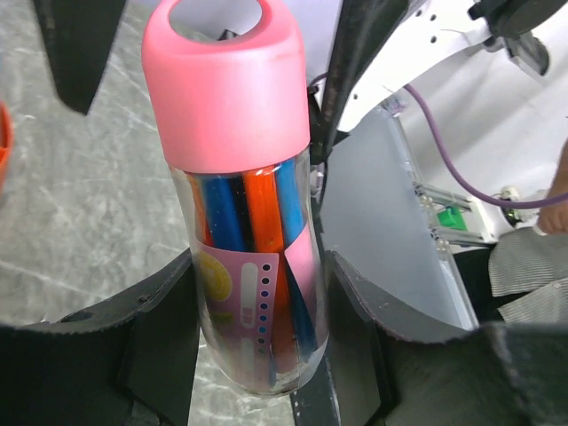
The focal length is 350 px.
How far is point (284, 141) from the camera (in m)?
0.09
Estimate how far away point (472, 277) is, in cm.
84.4
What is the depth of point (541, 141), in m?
1.12
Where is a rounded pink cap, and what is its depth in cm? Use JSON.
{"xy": [229, 98], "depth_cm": 7.8}
